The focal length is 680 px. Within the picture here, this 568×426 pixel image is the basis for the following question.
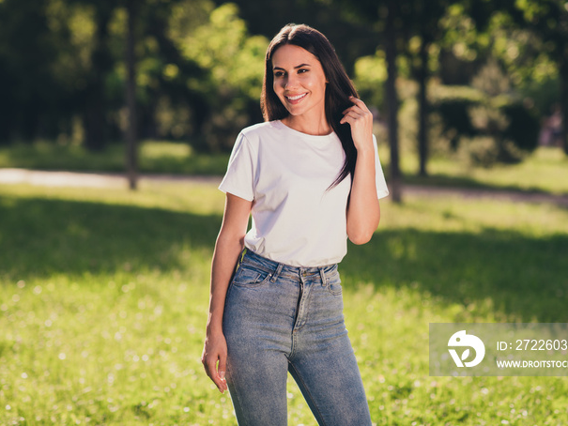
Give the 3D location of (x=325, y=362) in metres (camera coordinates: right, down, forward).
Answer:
(0.15, 0.56, 2.53)

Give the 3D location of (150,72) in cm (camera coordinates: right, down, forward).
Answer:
(-679, -715, 3452)

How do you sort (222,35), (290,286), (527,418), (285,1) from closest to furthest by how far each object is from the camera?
(290,286), (527,418), (222,35), (285,1)

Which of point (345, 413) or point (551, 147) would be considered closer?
point (345, 413)

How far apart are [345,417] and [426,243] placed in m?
7.65

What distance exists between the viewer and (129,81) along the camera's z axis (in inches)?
607

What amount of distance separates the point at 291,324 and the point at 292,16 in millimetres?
36091

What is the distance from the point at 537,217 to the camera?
1285 centimetres

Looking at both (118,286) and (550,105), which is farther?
(550,105)

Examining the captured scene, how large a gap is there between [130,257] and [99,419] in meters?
4.74

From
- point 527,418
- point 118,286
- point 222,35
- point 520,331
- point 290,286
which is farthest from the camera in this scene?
point 222,35

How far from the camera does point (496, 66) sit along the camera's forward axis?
35.1 metres

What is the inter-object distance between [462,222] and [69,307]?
24.5ft

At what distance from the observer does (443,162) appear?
77.0ft

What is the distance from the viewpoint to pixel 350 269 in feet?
27.7

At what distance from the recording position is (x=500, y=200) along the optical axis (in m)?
15.1

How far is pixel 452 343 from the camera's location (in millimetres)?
5907

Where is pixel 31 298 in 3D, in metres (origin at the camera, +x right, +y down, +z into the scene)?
(-2.58, 0.88, 6.92)

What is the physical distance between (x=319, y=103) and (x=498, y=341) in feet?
13.1

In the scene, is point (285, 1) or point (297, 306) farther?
point (285, 1)

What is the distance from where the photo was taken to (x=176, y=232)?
1077 centimetres

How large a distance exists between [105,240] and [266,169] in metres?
7.96

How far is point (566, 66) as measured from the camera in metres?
27.2
